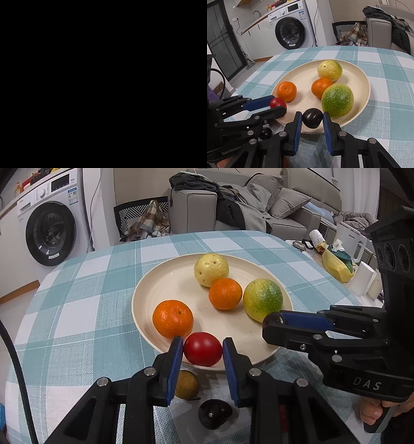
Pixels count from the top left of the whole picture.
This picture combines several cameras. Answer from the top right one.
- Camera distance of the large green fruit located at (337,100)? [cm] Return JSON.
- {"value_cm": 12.6}
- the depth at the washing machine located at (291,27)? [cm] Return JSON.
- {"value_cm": 133.4}
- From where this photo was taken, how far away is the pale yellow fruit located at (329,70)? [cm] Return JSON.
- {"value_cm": 18.9}
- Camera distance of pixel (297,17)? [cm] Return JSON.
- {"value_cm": 100.7}
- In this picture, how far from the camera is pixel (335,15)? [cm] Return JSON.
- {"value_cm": 133.6}
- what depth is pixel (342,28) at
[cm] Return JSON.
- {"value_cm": 137.5}
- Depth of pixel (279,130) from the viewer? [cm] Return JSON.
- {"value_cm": 15.8}
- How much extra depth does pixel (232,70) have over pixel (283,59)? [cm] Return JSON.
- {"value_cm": 137.6}
